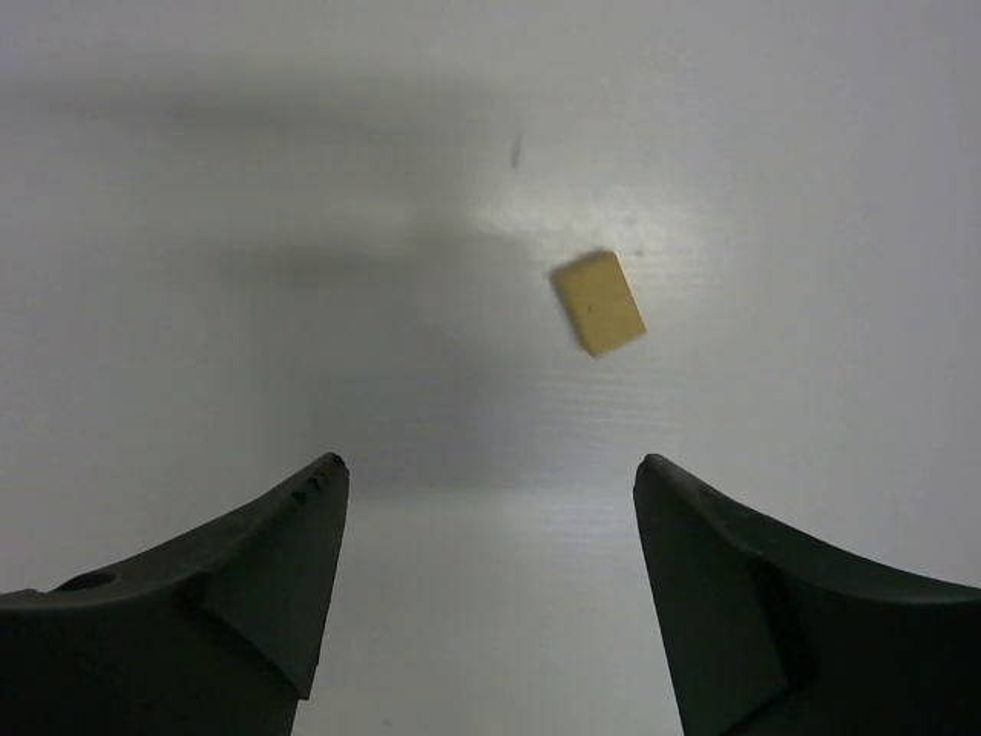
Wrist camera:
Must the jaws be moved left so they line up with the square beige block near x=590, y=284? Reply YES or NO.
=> NO
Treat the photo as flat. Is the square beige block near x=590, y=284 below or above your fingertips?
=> above
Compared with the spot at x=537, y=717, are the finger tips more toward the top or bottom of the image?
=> top
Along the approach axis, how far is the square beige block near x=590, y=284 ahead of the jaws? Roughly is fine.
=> 8 centimeters
